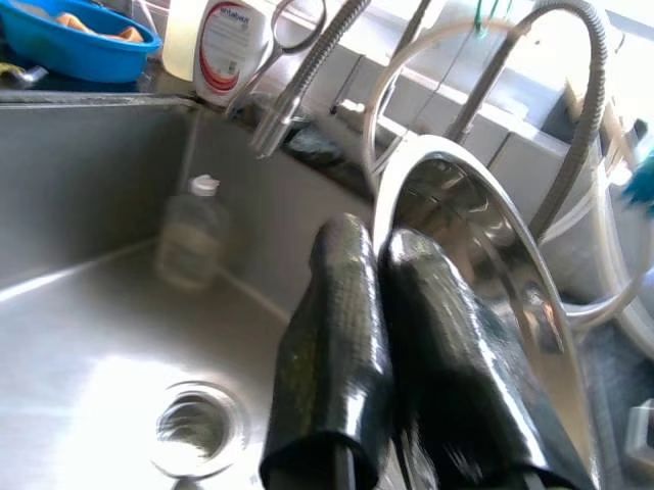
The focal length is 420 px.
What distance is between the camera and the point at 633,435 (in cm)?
27.6

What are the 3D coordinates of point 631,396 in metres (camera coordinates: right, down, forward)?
(0.242, 0.127, 0.322)

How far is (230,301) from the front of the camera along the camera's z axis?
59.0 cm

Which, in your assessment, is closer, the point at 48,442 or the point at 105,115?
the point at 48,442

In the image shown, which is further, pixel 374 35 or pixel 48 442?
pixel 374 35

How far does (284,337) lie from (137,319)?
505 millimetres

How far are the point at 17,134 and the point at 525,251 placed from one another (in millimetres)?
437

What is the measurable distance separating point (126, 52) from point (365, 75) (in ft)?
0.88

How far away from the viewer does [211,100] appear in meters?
0.54

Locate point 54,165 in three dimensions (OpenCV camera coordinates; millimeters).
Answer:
(-284, -74, 426)

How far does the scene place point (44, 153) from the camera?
0.41 metres

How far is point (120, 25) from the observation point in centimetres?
53.0

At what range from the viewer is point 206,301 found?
574 mm

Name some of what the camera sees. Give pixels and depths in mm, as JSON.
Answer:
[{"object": "shiny round steel bowl", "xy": [480, 256], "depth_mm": 184}]

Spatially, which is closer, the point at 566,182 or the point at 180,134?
the point at 566,182

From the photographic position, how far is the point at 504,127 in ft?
1.40

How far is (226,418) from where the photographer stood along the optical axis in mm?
442

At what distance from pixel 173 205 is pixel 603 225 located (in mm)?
475
